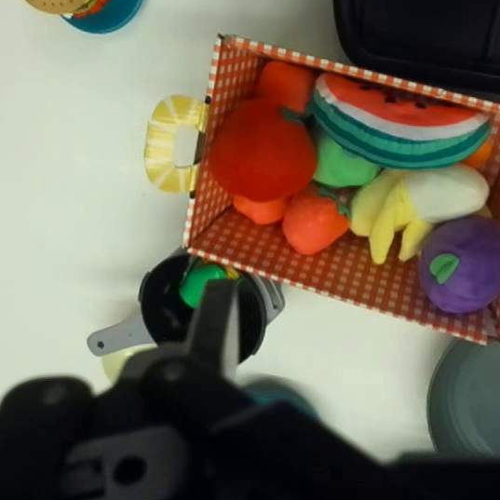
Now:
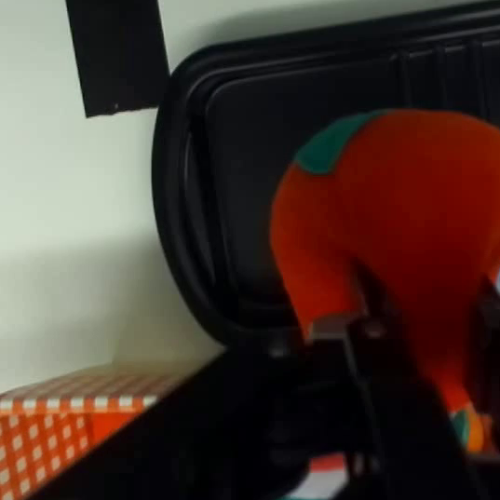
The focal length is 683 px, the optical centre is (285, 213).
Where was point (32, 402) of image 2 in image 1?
[255, 44]
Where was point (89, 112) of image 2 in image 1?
out of view
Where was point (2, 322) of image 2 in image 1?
[204, 11]
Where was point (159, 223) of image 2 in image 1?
out of view
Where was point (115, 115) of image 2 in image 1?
out of view
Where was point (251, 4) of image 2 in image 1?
out of view
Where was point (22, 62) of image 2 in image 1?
out of view
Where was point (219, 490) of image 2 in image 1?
on the gripper
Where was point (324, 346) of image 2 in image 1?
on the gripper
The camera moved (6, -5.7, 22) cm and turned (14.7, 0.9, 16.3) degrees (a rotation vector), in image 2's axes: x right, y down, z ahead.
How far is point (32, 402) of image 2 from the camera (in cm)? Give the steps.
Same point in image 1: (255, 44)
Lens distortion: small
With the camera's turn undone = (255, 44) rotated by (-14.7, -0.9, -16.3) degrees = (225, 236)
Parallax in x = 225 - 32 = 193 px
Pixels from centre = 225 - 285 = -60 px
Depth = (focal length * move right - pixels from centre * move ahead) / parallax = (683 * 6 - (-60) * 22) / 193 = (4098 - (-1320)) / 193 = 5418 / 193 = 28.1 cm
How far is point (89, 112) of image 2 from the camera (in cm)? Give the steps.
Same point in image 1: out of view, so can't triangulate
Depth by eye: about 37.0 cm
